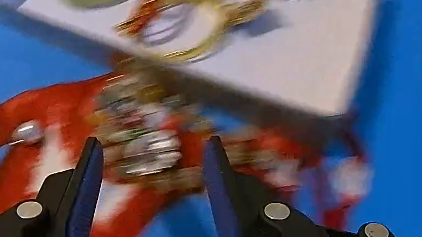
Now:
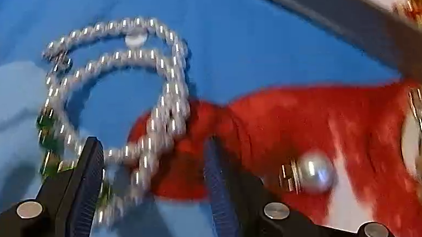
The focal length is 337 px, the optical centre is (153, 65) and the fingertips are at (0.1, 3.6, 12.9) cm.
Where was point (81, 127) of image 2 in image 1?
out of view
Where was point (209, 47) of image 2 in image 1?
[2, 73]
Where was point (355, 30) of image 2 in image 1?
[84, 49]
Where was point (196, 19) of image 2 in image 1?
out of view
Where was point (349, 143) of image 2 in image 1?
[61, 115]
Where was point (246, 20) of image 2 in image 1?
[26, 54]
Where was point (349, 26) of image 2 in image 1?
[80, 48]
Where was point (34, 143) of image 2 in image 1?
out of view
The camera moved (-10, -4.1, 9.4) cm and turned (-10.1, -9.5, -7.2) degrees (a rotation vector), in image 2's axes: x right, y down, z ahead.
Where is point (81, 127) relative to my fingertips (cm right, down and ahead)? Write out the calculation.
Match in image 1: out of view, so can't triangulate
Depth by eye ≈ 15.3 cm
Right of the camera = (x − centre x) × depth ÷ focal length = (81 − 153) × 15.3 ÷ 337 = -3.3 cm
Down from the camera = (y − centre y) × depth ÷ focal length = (127 − 65) × 15.3 ÷ 337 = 2.8 cm
From the fingertips = (right, down, depth) − fingertips = (-3.3, 2.8, 15.3) − (0.1, 3.6, 12.9) = (-3.4, -0.8, 2.4) cm
Between the fingers? no
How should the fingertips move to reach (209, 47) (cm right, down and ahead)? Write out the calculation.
Match in image 1: (2, 73)
Lens distortion: too large to triangulate
Depth by eye ≈ 15.9 cm
Right of the camera = (x − centre x) × depth ÷ focal length = (209 − 153) × 15.9 ÷ 337 = 2.6 cm
Down from the camera = (y − centre y) × depth ÷ focal length = (47 − 65) × 15.9 ÷ 337 = -0.8 cm
From the fingertips = (right, down, depth) − fingertips = (2.6, -0.8, 15.9) − (0.1, 3.6, 12.9) = (2.5, -4.4, 3.0) cm
Between the fingers? no
